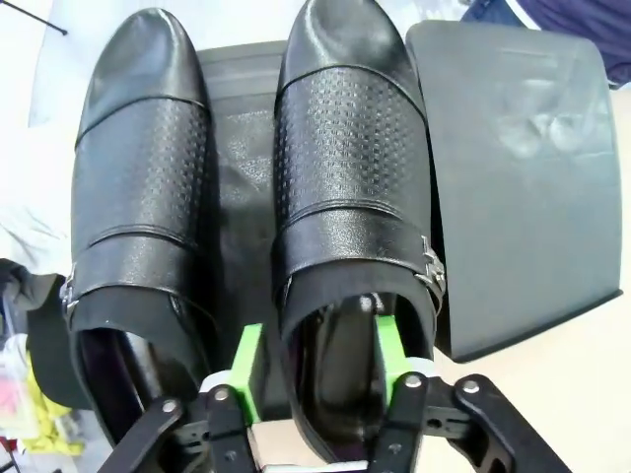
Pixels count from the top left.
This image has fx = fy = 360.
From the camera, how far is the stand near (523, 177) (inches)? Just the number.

9.3

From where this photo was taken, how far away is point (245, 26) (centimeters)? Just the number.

122.9

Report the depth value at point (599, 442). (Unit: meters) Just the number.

0.317

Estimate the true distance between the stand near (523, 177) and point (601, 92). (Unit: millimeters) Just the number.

140

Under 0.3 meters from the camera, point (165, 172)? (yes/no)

yes

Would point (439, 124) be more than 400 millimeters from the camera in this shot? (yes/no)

no

